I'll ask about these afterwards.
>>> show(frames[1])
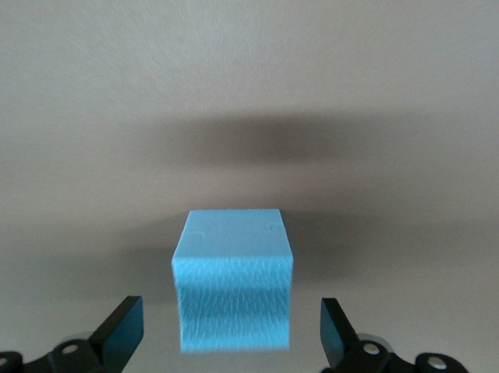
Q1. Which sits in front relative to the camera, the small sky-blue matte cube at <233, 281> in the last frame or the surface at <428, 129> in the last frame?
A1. the small sky-blue matte cube at <233, 281> in the last frame

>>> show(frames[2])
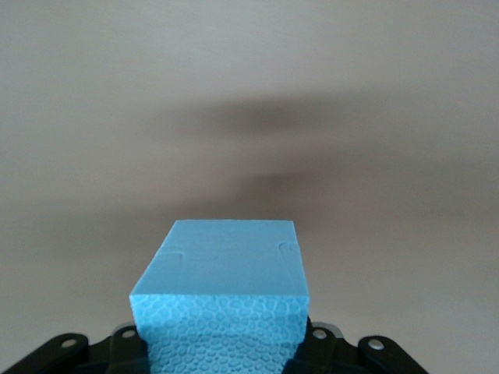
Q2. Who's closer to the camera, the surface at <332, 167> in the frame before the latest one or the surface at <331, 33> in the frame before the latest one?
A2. the surface at <331, 33> in the frame before the latest one

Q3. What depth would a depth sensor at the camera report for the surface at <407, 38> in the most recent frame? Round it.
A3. ~25cm

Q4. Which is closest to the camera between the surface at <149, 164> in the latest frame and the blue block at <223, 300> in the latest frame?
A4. the blue block at <223, 300> in the latest frame

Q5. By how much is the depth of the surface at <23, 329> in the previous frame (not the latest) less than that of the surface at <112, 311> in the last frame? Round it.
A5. 12cm

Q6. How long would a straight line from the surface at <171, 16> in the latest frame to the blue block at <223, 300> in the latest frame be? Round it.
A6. ~23cm

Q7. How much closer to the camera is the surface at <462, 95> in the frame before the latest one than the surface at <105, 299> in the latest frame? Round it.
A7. 16cm

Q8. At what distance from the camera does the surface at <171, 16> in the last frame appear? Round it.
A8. ~24cm

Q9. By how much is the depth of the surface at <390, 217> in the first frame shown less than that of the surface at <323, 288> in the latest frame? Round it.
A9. 13cm

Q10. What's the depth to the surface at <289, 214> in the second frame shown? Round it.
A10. ~31cm

